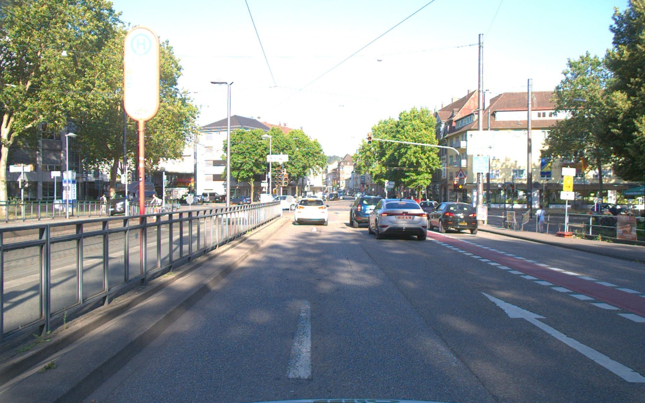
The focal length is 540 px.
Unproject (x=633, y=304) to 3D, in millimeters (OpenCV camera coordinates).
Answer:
(4702, 1549, 8337)

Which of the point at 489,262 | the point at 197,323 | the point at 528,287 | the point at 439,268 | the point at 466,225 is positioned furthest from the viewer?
the point at 466,225

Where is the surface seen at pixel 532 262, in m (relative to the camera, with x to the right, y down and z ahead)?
(5.00, 1.50, 13.23)

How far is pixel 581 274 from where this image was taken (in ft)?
38.1

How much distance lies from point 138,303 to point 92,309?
2.95ft

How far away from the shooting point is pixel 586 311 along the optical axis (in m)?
7.76

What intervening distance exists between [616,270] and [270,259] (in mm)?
8035

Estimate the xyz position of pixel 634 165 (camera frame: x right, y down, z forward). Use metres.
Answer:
(22.25, -2.27, 39.36)

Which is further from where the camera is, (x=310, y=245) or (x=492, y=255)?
(x=310, y=245)

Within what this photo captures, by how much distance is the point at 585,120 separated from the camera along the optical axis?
2356 inches

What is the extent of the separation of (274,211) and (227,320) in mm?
23791

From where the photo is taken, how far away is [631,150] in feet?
119

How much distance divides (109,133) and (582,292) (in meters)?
55.6

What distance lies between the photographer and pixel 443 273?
11.3 m

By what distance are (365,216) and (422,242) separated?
26.7 ft

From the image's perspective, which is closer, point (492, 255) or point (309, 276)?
point (309, 276)

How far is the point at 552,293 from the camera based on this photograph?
9239 millimetres

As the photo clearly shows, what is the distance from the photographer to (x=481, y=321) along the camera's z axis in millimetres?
7014

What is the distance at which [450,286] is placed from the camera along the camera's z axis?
31.7 feet

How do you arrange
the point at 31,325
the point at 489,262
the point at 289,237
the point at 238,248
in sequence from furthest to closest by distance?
1. the point at 289,237
2. the point at 238,248
3. the point at 489,262
4. the point at 31,325

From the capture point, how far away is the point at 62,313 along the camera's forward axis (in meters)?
5.14

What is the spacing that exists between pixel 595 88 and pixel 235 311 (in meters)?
57.0

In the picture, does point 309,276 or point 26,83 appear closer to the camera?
point 309,276
